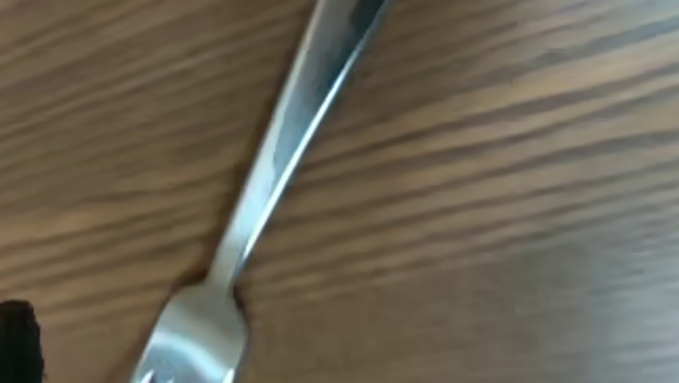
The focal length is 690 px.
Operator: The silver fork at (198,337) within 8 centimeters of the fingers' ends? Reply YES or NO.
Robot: NO
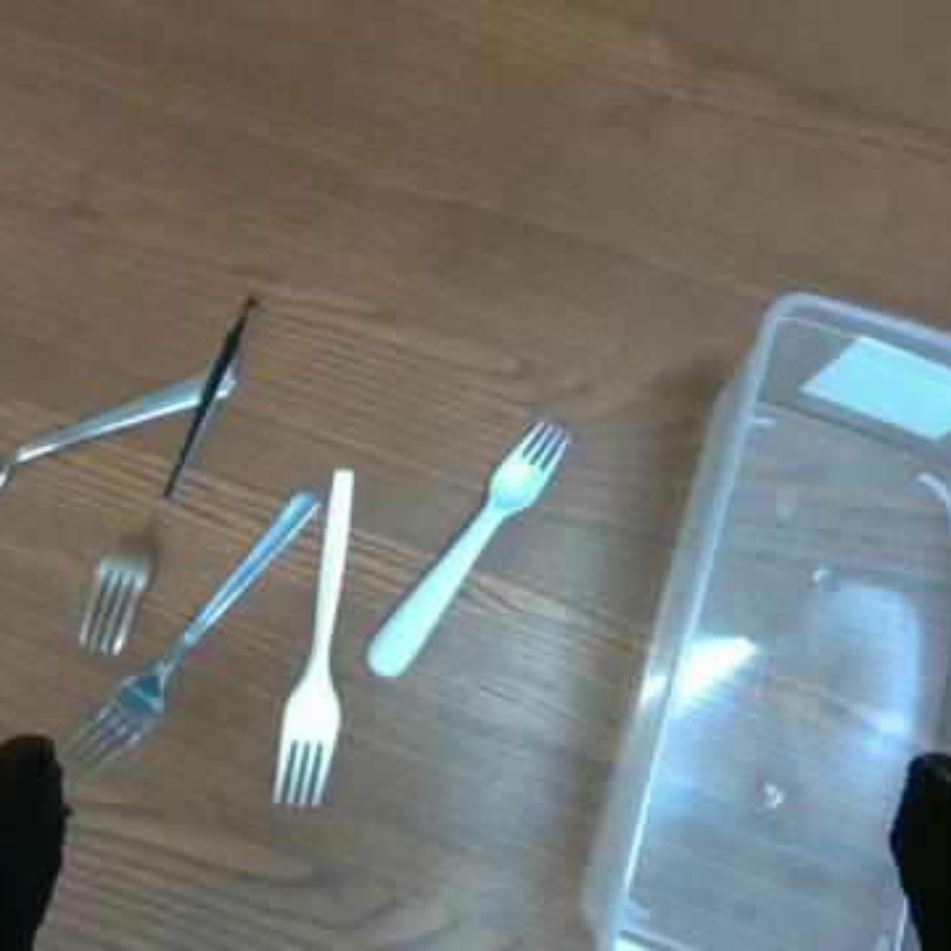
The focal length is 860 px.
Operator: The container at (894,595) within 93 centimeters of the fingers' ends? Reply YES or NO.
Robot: YES
